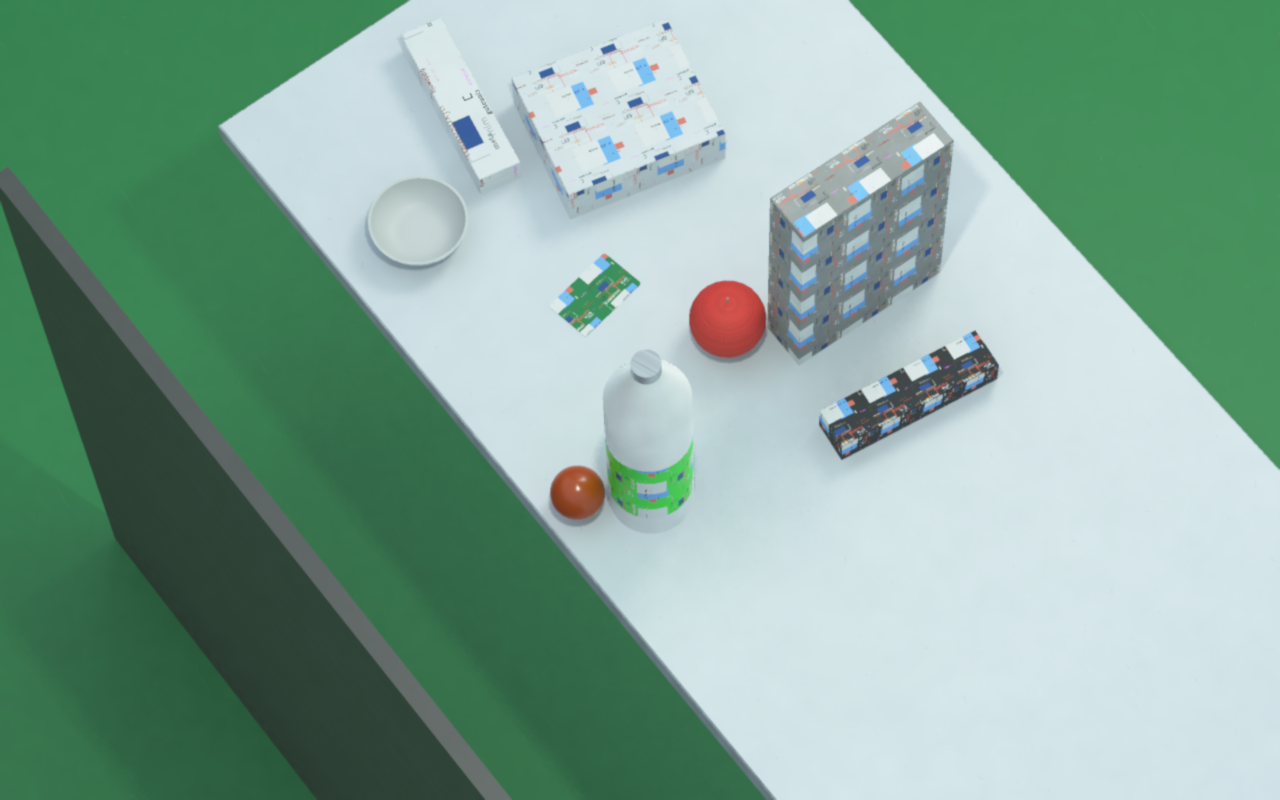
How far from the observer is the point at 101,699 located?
16.327ft

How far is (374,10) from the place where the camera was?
5382 mm

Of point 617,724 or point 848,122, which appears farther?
point 617,724

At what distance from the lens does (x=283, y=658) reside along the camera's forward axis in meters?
4.47

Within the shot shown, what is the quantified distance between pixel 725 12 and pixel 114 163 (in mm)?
1137

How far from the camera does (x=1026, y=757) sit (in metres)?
4.09

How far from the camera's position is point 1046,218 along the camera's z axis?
4.35 metres

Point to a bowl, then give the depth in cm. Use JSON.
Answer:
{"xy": [418, 220], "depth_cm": 435.9}

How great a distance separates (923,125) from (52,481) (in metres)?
1.49

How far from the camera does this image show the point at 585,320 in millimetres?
4308

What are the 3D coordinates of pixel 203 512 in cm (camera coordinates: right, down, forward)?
(-46.2, 11.9, 434.4)

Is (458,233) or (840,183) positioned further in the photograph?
(458,233)

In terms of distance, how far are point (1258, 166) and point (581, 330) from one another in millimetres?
1302

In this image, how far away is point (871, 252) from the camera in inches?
163.80

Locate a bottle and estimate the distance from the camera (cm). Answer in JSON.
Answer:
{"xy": [649, 443], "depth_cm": 400.3}

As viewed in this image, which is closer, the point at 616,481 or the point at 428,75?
the point at 616,481

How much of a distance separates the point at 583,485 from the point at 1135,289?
1.25 m

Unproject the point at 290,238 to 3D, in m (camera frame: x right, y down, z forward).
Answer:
(-0.447, -0.206, 5.241)

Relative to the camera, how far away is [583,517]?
4182 millimetres
